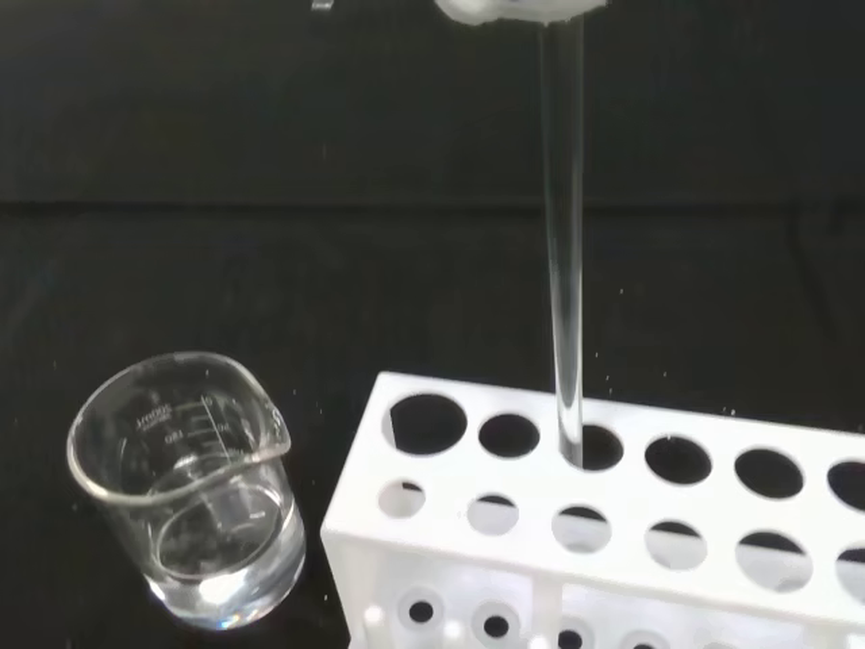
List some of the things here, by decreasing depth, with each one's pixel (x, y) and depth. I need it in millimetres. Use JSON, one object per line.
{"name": "glass beaker", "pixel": [181, 453], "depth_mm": 349}
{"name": "white test tube rack", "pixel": [703, 530], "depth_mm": 260}

